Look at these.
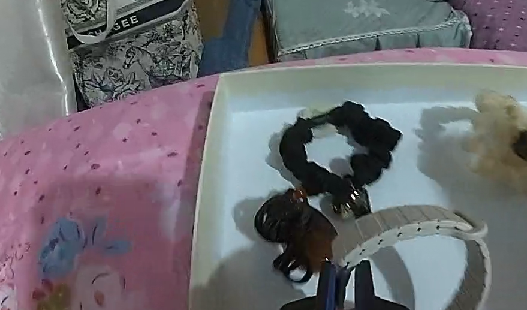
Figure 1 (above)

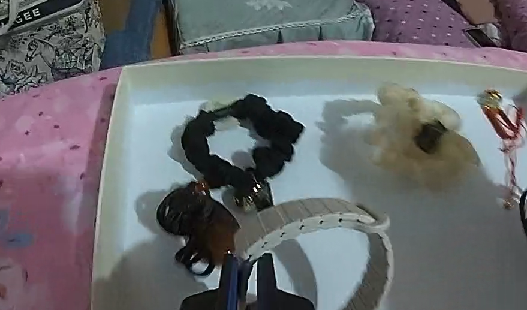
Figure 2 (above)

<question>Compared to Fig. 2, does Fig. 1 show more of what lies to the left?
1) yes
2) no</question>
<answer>1)</answer>
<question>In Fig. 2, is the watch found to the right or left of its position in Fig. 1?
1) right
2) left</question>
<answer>2)</answer>
